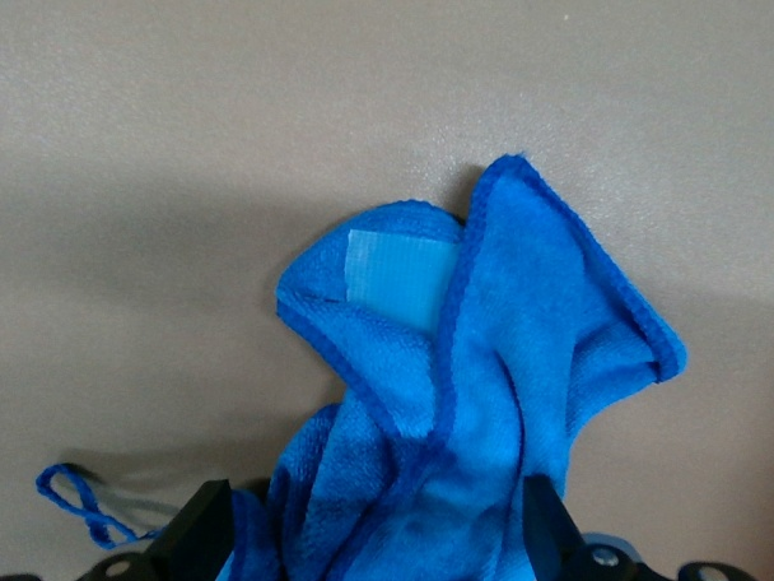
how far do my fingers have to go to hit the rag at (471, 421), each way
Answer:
Right: 2.8 cm, up: 2.9 cm, back: 1.9 cm.
